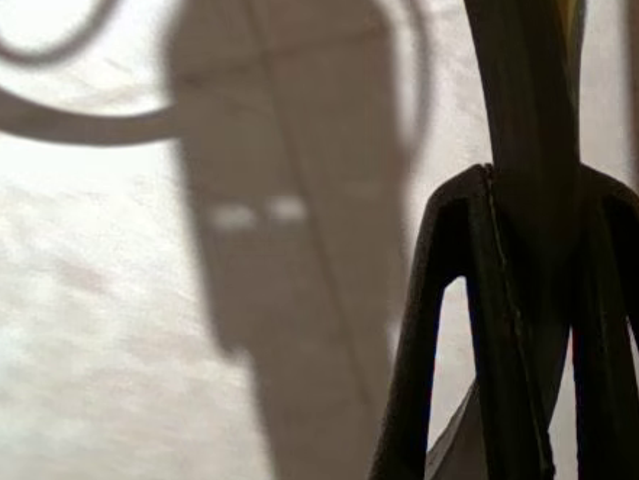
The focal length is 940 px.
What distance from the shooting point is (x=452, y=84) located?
1.500 feet

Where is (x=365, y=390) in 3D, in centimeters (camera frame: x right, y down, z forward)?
(2.8, 8.8, 55.5)

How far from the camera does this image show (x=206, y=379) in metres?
0.533

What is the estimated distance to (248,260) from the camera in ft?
1.626

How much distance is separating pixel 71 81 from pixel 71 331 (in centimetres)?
13.9

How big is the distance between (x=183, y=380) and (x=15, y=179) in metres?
0.146

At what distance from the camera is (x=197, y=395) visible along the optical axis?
53.9 centimetres

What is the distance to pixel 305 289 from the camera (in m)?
0.510

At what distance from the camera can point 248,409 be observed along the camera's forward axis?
54.9 centimetres

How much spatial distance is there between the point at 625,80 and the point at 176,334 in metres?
0.273

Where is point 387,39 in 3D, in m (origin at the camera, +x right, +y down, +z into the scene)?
(0.033, -0.095, 0.440)

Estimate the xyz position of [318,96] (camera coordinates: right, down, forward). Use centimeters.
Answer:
(0.0, -6.9, 45.1)

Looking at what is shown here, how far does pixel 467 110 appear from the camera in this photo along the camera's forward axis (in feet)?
1.536

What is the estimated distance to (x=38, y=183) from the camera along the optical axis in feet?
1.499

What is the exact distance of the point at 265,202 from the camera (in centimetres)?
47.9

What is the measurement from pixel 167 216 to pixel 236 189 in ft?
0.121
